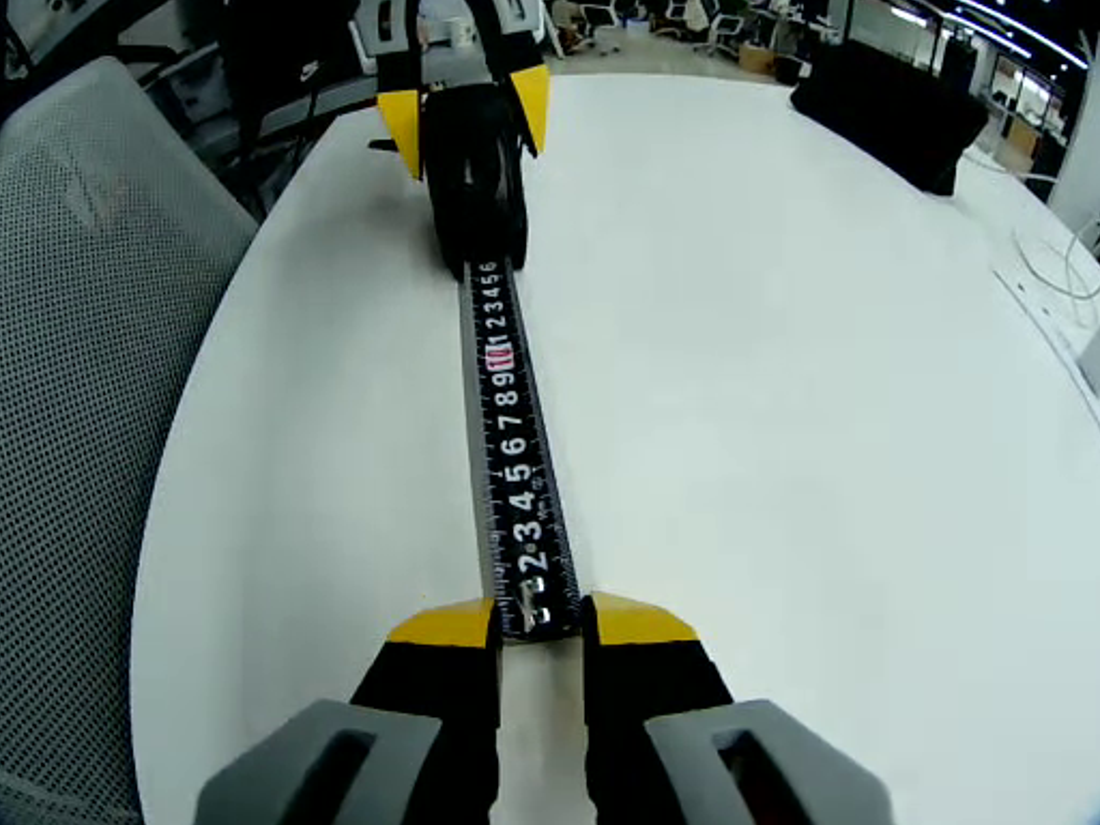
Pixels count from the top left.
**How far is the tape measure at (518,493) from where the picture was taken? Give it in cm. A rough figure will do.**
14 centimetres

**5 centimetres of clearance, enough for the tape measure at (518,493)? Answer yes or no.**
yes

